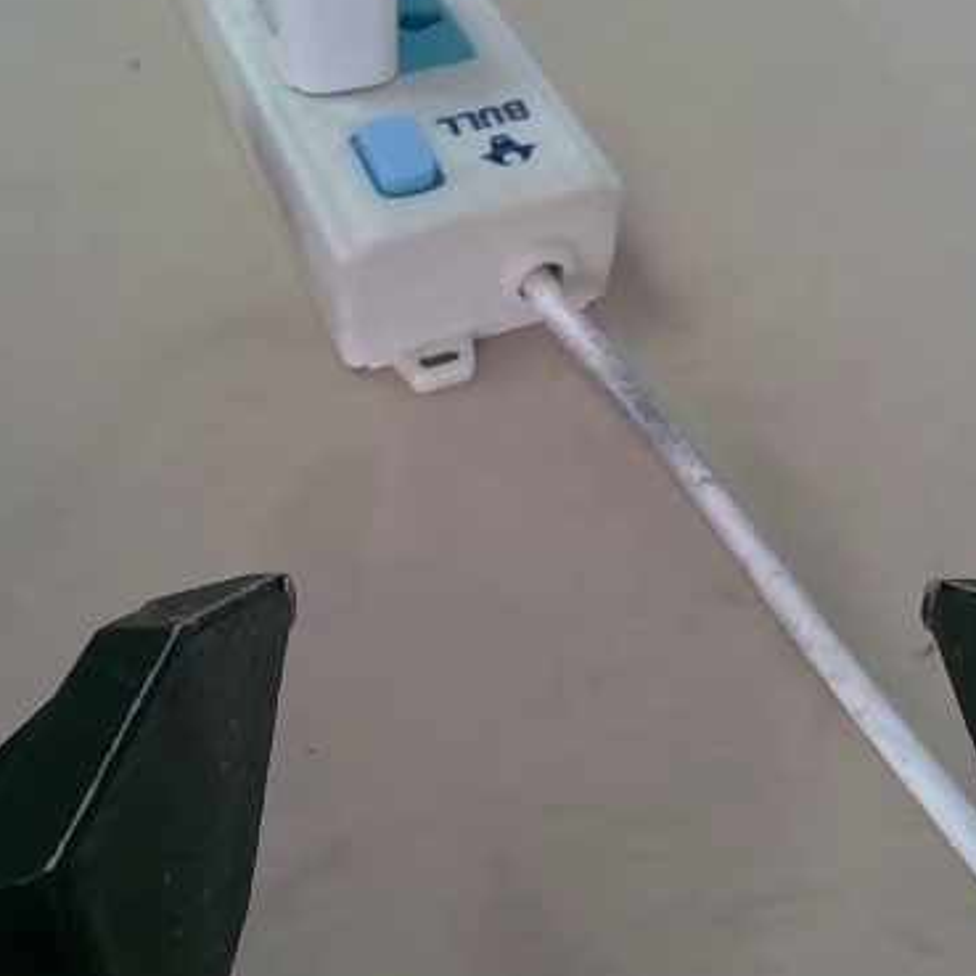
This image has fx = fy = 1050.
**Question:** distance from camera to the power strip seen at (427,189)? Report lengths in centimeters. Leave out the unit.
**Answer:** 19.1

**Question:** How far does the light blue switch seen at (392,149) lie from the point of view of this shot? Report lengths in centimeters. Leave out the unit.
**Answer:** 19.3

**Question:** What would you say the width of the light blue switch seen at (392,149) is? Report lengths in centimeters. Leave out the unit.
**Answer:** 1.2

